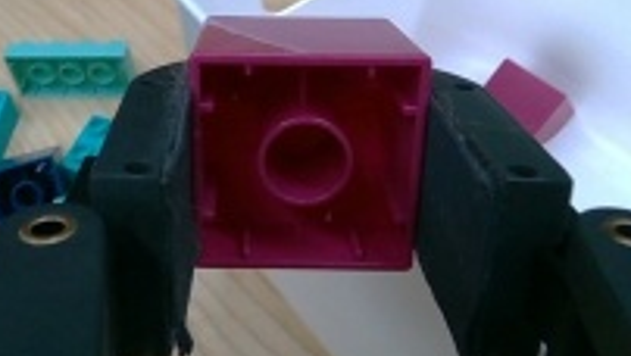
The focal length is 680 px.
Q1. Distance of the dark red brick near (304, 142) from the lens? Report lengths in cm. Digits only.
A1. 10.1

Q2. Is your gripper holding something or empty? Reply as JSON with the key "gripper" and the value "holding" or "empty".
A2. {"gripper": "holding"}

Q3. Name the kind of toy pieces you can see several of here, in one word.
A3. Bricks

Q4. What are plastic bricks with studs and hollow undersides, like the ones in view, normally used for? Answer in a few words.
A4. Building toy models

